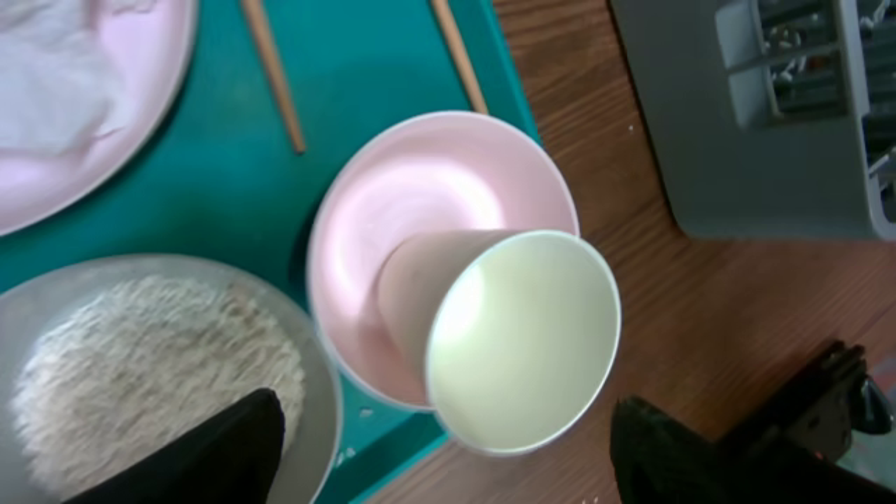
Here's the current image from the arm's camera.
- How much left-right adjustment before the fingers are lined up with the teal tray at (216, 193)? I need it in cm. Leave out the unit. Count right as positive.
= -9.5
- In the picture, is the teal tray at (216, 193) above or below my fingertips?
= above
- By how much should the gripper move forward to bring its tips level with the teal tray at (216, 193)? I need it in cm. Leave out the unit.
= 10.7
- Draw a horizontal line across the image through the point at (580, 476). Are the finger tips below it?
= no
